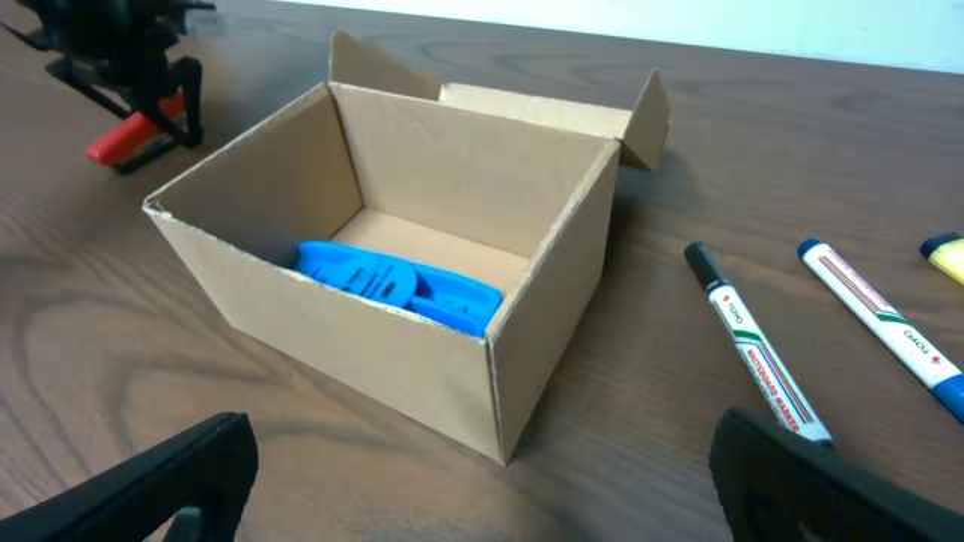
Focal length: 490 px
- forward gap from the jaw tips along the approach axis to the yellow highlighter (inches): 7.5
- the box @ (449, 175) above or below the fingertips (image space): above
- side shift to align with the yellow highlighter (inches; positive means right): +10.6
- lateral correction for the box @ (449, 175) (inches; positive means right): -0.7
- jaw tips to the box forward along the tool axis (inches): 8.9
